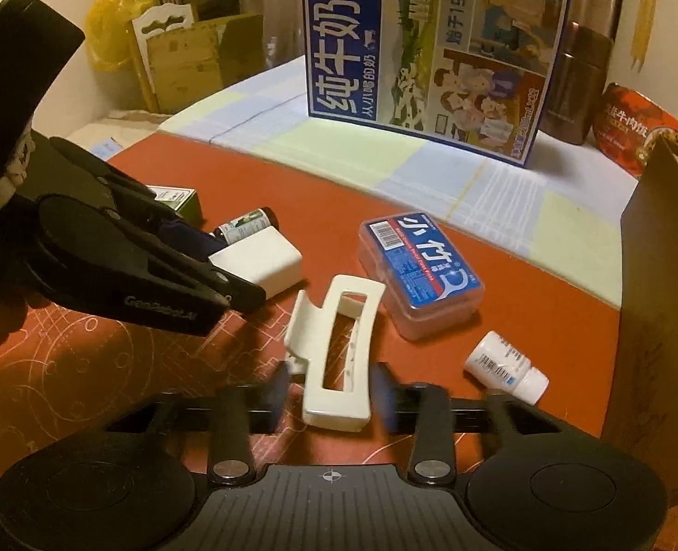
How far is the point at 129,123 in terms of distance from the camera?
3.631ft

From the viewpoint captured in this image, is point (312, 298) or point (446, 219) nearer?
point (312, 298)

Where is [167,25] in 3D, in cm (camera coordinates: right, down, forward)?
(-71.6, -107.1, 104.0)

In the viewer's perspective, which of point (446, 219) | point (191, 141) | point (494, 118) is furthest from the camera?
point (191, 141)

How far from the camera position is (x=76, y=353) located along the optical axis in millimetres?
184

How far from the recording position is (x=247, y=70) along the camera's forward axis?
3.500ft

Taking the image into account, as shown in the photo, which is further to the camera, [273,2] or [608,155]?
[273,2]

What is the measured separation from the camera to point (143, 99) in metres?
1.144

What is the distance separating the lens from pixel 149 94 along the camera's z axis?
1117mm

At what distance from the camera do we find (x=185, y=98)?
1.076 m

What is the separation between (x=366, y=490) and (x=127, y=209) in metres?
0.175

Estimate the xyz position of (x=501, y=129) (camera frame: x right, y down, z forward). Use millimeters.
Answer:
(179, -161, 325)

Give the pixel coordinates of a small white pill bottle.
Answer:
[507, 367]

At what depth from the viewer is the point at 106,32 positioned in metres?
0.909

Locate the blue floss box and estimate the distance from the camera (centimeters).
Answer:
(419, 275), 19.8 centimeters

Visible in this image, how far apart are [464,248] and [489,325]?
0.237 ft

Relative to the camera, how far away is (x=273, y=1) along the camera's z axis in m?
1.314

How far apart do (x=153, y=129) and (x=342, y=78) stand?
1.012m

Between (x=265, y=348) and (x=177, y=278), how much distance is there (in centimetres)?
9.6

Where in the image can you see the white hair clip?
[339,360]
